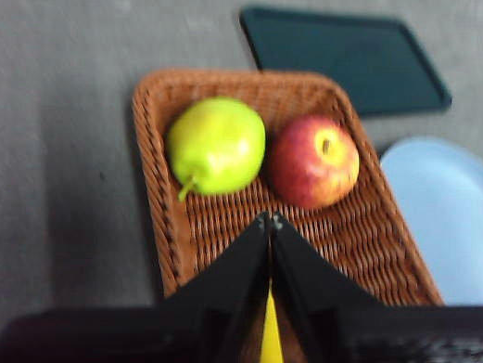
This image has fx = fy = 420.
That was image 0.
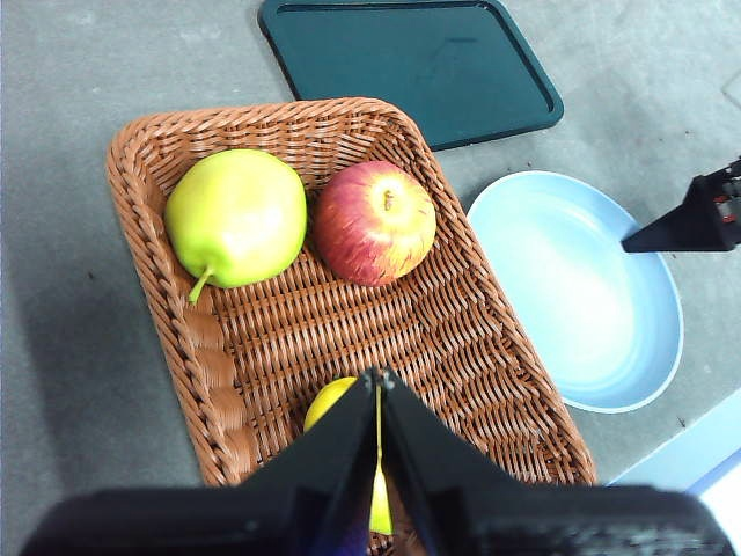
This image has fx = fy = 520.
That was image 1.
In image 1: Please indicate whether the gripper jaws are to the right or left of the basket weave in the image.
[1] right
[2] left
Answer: 1
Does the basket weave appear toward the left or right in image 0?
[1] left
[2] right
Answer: 2
